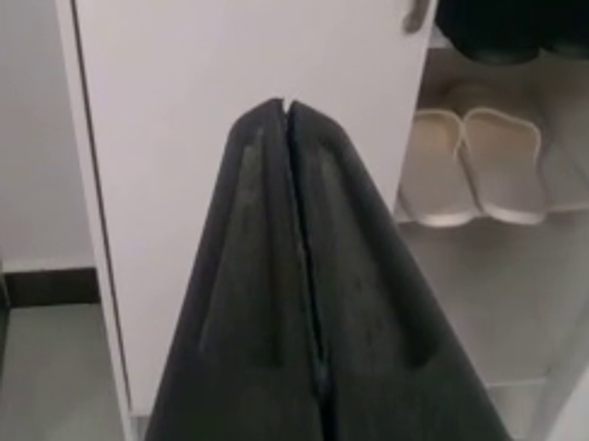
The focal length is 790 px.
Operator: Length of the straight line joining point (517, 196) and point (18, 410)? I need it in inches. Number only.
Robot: 25.9
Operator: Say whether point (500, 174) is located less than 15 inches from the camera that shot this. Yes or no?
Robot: No
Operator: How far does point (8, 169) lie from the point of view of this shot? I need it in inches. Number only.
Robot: 36.9
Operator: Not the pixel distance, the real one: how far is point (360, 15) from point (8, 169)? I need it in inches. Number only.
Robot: 22.2
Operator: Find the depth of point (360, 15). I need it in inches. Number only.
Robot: 21.4
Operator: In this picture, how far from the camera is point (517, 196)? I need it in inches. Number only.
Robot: 31.5
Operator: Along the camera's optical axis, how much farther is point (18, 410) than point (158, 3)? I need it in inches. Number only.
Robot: 19.1
